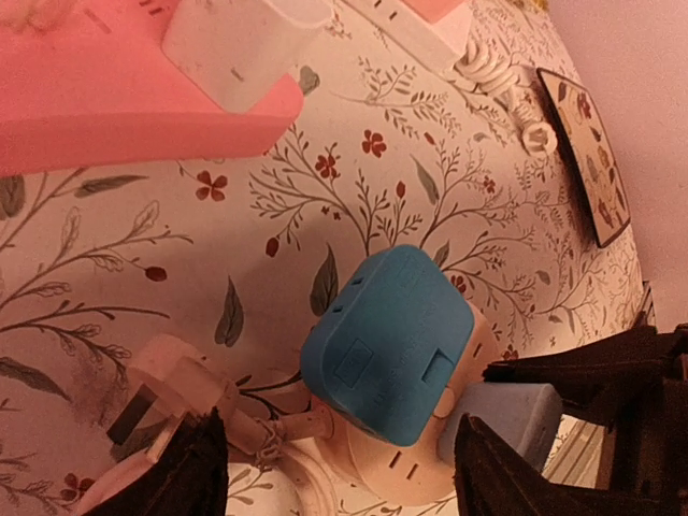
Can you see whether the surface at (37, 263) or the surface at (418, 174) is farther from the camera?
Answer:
the surface at (418, 174)
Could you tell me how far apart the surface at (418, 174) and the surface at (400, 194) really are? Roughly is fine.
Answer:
2 centimeters
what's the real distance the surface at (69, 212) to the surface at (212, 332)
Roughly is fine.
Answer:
7 centimeters
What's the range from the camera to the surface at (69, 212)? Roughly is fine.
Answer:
11 centimeters
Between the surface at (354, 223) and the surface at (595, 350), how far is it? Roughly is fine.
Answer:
13 centimeters
